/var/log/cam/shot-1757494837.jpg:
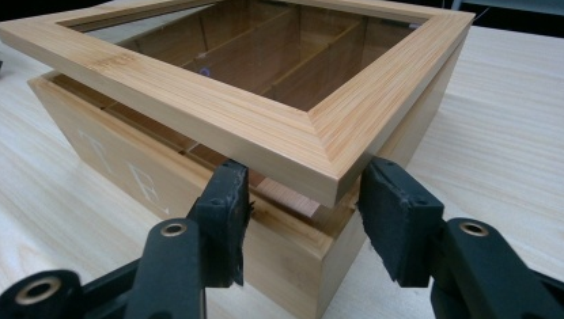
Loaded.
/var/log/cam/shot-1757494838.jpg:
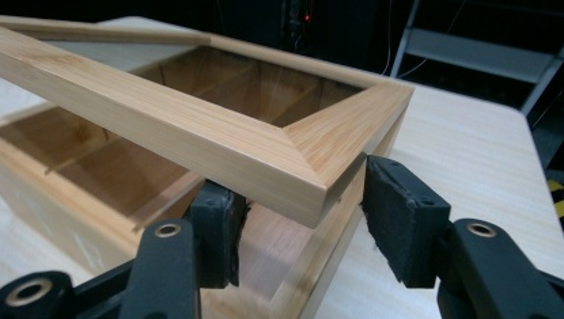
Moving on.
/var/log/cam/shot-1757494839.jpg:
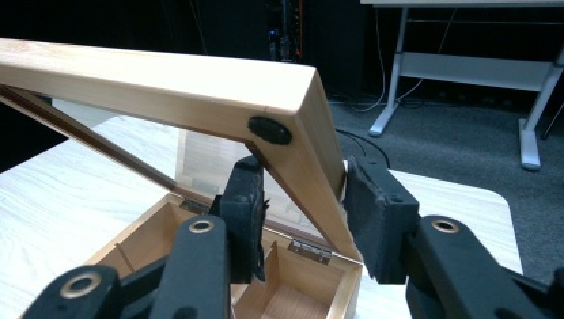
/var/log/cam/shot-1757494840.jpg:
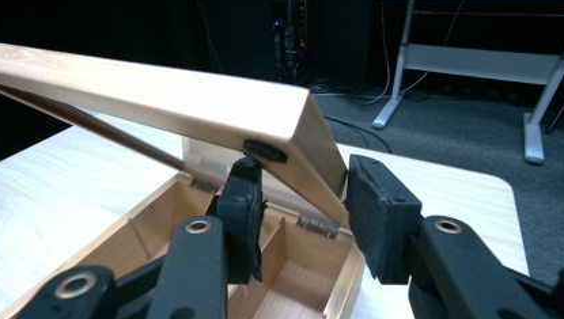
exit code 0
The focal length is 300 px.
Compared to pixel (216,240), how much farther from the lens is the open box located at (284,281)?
243 mm
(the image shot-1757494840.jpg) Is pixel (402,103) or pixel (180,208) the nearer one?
pixel (180,208)
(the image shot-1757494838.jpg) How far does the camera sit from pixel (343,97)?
276 mm
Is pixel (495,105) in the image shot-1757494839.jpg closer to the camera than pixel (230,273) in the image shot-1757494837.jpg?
no
